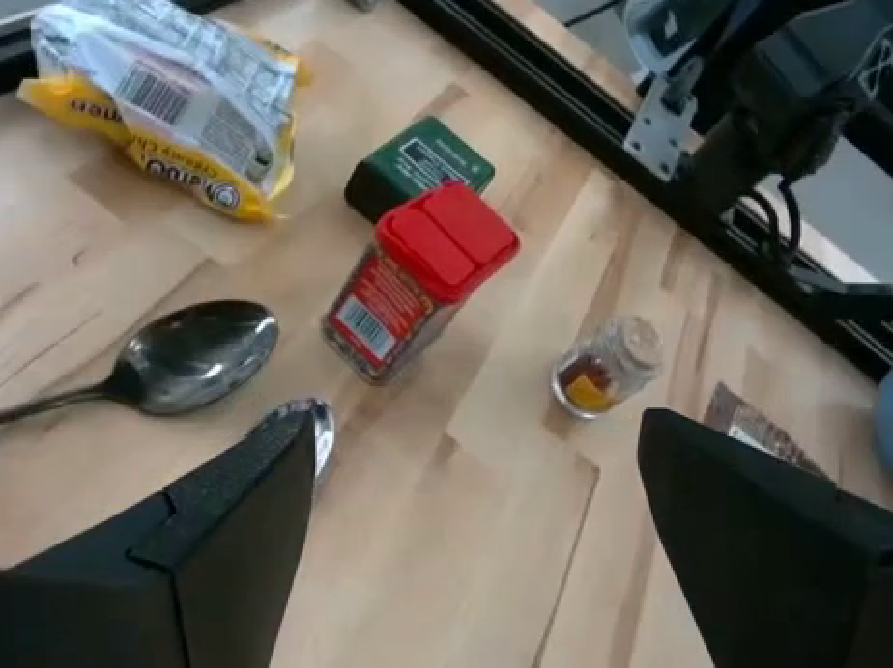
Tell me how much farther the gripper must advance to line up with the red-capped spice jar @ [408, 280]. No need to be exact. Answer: 0.16 meters
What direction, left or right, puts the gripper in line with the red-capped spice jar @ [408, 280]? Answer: left
